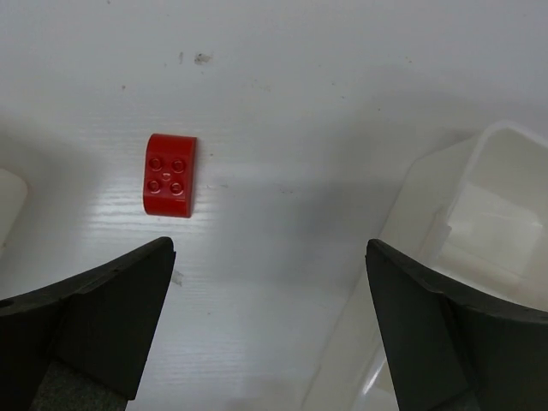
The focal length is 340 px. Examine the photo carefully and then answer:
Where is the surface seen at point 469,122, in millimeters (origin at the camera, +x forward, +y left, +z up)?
(273, -154, 66)

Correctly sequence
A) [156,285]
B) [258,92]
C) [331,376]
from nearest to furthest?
[156,285]
[331,376]
[258,92]

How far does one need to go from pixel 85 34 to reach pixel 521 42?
1.132ft

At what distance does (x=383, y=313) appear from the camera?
0.406 ft

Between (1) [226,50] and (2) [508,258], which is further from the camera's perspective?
(2) [508,258]

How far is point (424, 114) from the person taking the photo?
27.0 centimetres

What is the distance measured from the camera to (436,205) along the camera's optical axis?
19.5 centimetres

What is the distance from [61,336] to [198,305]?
0.200 m

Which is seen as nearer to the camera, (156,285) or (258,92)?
(156,285)

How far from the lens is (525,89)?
0.900 feet

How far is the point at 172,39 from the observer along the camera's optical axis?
0.254 m

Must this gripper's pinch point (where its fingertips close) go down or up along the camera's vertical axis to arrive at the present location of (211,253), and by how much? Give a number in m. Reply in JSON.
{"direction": "down", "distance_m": 0.020}

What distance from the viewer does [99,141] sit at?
255 millimetres

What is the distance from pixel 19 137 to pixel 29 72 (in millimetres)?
49

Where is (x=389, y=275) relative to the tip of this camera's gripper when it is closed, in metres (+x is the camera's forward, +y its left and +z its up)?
(-0.033, -0.043, -0.006)

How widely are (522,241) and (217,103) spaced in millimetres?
275

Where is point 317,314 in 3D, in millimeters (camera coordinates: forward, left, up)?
(274, -29, -91)

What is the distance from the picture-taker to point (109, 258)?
10.27 inches

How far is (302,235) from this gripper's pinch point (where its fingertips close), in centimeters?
12.3

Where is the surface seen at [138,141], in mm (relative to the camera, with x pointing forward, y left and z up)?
(257, 110, 47)

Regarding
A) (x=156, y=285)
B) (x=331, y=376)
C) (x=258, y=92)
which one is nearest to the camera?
(x=156, y=285)

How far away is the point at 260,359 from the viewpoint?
27.4 cm

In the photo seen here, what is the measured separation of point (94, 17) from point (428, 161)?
0.269 m

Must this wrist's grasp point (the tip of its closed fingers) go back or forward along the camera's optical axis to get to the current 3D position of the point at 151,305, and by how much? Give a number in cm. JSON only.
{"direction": "back", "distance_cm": 2.3}

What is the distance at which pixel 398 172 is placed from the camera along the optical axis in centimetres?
27.1

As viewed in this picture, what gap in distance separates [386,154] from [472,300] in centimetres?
20.4

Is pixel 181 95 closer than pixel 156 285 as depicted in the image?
No
